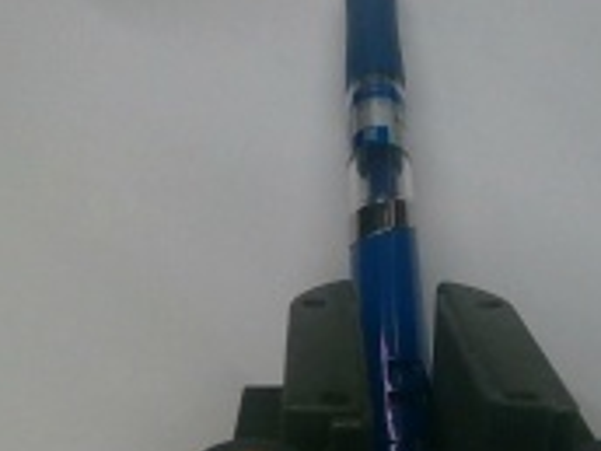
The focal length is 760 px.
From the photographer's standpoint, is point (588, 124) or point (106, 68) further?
point (106, 68)

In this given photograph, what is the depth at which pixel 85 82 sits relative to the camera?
0.177 m

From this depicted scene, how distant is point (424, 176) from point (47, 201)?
0.076 metres

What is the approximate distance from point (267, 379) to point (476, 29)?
98 mm

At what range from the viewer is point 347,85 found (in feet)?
0.519

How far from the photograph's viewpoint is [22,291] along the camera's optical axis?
14.2 centimetres

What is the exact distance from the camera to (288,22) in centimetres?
18.5

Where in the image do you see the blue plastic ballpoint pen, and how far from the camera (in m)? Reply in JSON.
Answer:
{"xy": [386, 228], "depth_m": 0.108}

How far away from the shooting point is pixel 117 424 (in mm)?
123

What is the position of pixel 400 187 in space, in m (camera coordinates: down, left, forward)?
(-0.006, -0.016, 0.124)

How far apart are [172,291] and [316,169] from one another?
0.127ft

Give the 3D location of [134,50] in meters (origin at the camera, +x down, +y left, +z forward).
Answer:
(-0.040, 0.039, 0.183)

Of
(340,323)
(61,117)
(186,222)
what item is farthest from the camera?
(61,117)

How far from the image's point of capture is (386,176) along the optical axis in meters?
0.125

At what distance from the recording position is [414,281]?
0.101m

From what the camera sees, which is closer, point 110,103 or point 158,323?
point 158,323

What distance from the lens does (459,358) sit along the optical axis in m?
0.080
